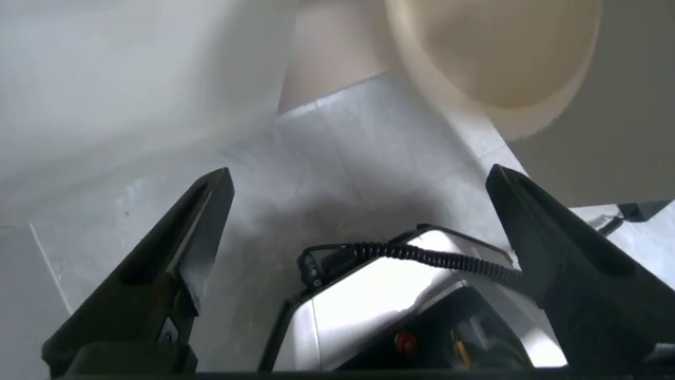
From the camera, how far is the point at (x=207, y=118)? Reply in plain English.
The camera is separated from the point at (x=207, y=118) by 0.398 metres.
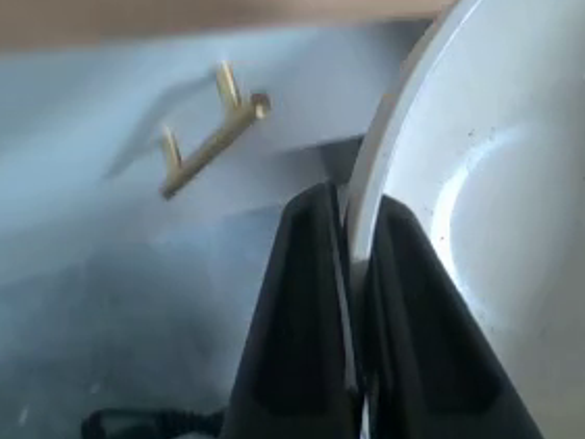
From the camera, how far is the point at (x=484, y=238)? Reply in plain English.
The camera is separated from the point at (x=484, y=238) by 0.152 metres.
